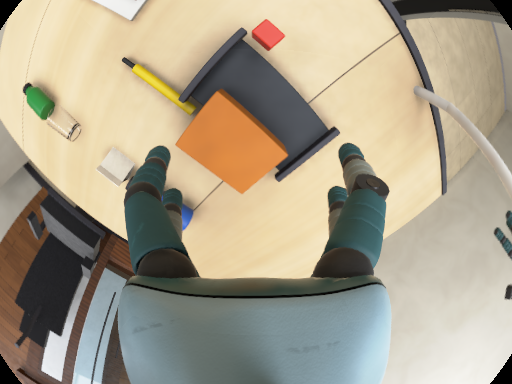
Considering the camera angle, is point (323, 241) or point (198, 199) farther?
point (323, 241)

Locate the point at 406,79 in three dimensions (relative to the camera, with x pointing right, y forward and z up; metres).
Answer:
(0.255, 0.191, 0.191)

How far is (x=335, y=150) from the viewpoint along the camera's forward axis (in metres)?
0.283

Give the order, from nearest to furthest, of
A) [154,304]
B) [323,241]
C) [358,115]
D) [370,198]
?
[154,304] < [370,198] < [358,115] < [323,241]

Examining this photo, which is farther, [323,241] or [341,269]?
[323,241]

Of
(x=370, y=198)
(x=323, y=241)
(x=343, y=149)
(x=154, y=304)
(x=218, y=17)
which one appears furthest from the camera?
(x=323, y=241)

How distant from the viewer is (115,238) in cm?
81.0

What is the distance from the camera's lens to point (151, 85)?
0.198 metres

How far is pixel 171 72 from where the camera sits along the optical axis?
201 millimetres

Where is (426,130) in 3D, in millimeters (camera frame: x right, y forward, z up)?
(351, 243, 127)

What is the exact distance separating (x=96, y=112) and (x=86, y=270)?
128.9 centimetres

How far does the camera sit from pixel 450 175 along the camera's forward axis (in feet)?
4.020

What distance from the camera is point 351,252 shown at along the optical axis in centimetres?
4.5

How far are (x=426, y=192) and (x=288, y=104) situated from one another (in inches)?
18.03

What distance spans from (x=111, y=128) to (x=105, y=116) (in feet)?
0.086

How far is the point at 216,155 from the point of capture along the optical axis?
0.228 meters

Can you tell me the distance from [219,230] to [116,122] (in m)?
0.311

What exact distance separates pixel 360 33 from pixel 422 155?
0.948 ft

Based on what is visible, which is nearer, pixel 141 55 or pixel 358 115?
pixel 141 55

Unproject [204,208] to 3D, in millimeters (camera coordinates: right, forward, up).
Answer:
(-105, 360, -34)

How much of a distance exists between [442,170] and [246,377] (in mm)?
563

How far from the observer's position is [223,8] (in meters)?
0.148

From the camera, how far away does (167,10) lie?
139mm
